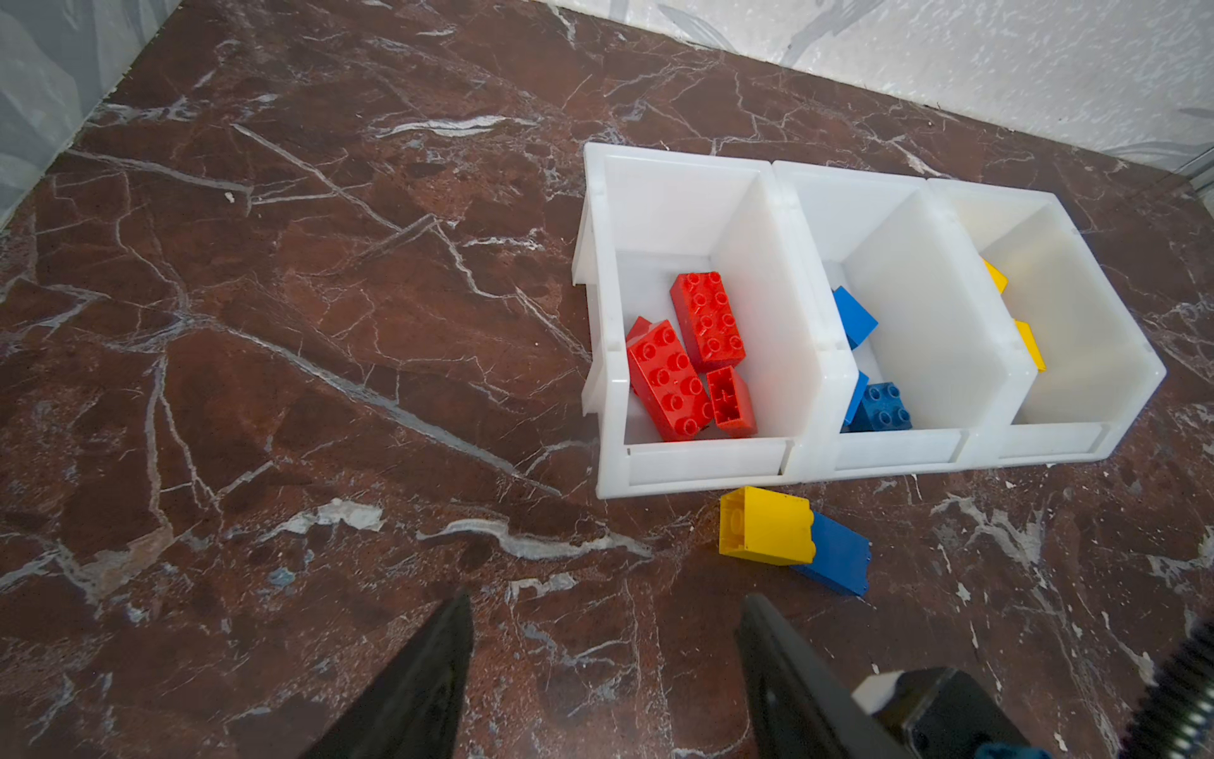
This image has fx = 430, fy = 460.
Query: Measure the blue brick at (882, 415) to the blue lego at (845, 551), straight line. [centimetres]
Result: Approx. 8.9 cm
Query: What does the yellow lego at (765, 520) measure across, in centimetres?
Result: Approx. 4.8 cm
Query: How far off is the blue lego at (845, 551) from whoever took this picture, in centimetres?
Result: Approx. 24.8 cm
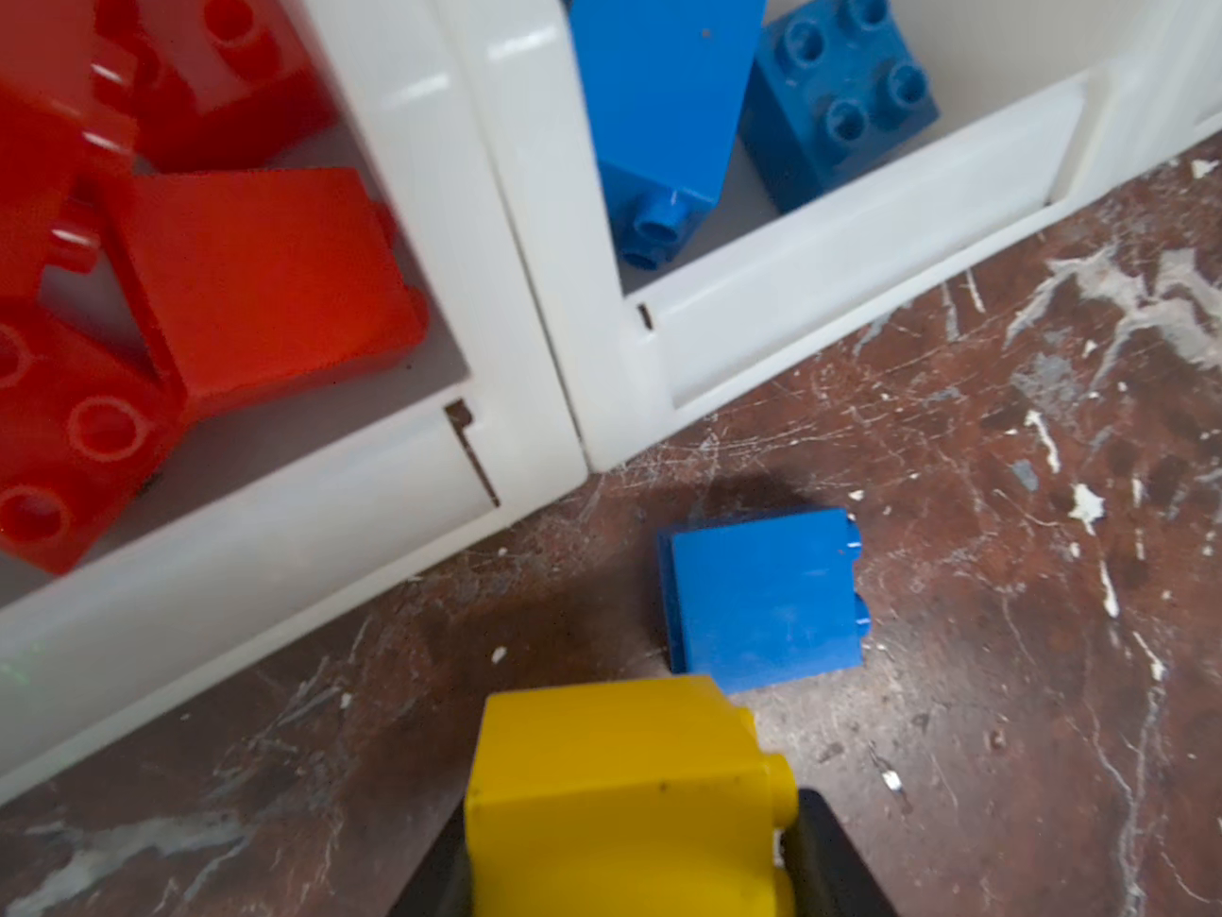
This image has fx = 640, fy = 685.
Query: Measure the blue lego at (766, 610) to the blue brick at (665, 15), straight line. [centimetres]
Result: Approx. 10.4 cm
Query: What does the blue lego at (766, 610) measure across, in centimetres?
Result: Approx. 4.0 cm
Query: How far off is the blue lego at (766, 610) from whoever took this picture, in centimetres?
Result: Approx. 13.0 cm
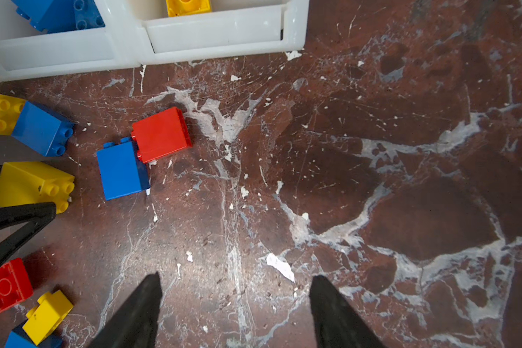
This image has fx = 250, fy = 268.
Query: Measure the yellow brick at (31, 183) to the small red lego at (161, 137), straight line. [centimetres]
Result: Approx. 10.5 cm
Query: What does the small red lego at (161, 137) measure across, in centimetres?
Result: Approx. 4.1 cm
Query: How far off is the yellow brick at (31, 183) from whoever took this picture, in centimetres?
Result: Approx. 19.2 cm
